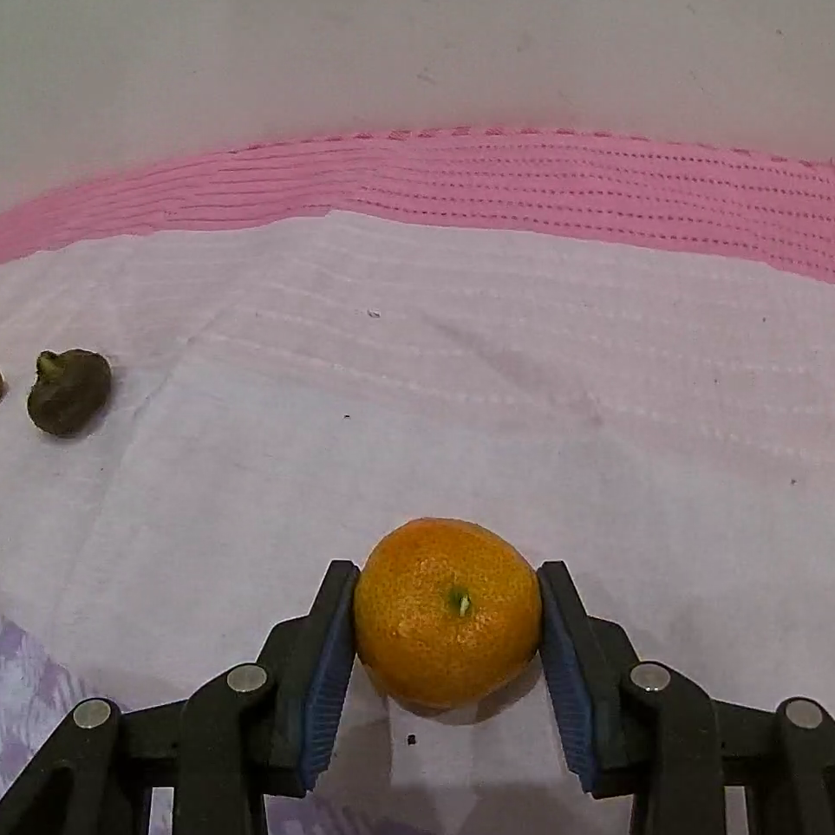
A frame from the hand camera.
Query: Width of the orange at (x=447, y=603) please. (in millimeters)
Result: 37 millimeters
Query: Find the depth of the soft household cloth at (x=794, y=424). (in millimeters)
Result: 155 millimeters, roughly.
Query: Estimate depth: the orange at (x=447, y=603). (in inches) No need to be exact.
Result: The camera is 4 inches from the orange at (x=447, y=603).
